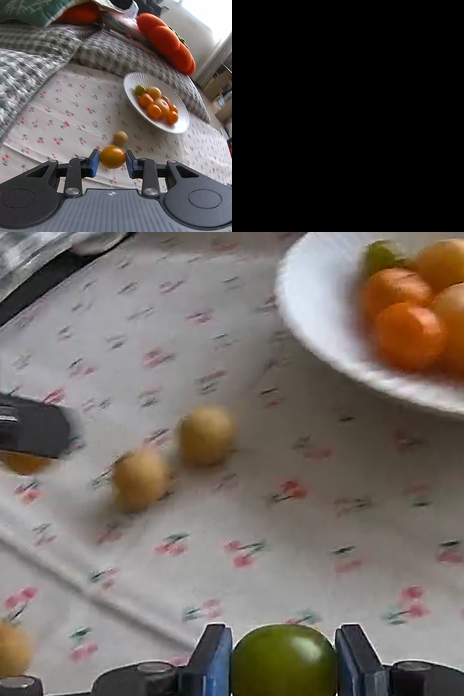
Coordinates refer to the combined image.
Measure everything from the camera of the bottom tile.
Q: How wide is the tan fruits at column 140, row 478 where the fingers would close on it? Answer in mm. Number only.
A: 26
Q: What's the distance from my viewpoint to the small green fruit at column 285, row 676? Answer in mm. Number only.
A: 129
